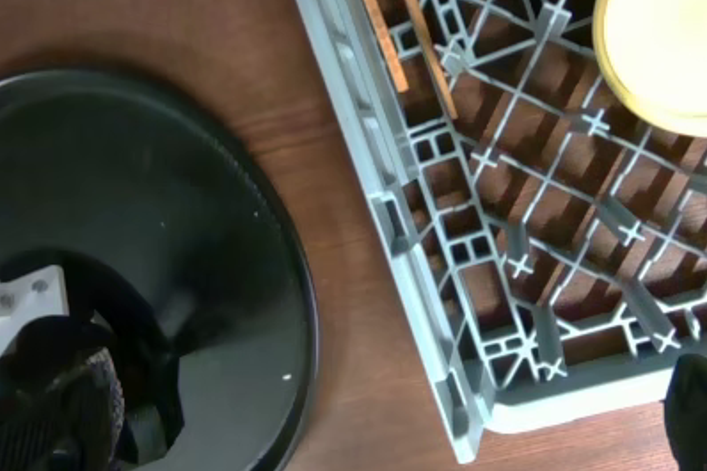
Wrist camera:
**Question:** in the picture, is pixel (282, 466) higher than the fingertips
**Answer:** No.

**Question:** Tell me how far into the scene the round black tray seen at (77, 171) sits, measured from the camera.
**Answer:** Relative to the camera, the round black tray sits at a depth of 16.6 inches.

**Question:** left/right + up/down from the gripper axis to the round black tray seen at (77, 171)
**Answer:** To line the gripper up with the round black tray seen at (77, 171) in its own frame, it should move 9.1 inches to the left and 4.1 inches down.

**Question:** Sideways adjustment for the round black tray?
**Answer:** The horizontal offset in the image from the tool tip to the round black tray is 9.1 inches to the left.

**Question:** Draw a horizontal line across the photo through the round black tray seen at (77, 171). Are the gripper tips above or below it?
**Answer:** The gripper tips appear below the round black tray seen at (77, 171) in the photo.

